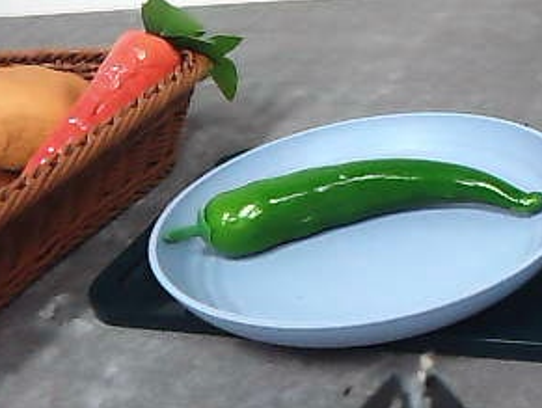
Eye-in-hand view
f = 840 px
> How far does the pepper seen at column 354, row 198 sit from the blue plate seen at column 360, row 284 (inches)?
2.0 in
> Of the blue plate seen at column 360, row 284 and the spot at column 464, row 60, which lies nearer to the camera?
the blue plate seen at column 360, row 284
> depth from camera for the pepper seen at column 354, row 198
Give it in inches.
15.9 in
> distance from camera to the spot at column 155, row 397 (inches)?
13.7 in
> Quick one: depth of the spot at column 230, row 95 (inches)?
21.9 in
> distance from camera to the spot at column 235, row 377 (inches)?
13.6 in
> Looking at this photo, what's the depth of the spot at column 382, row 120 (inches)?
18.0 in
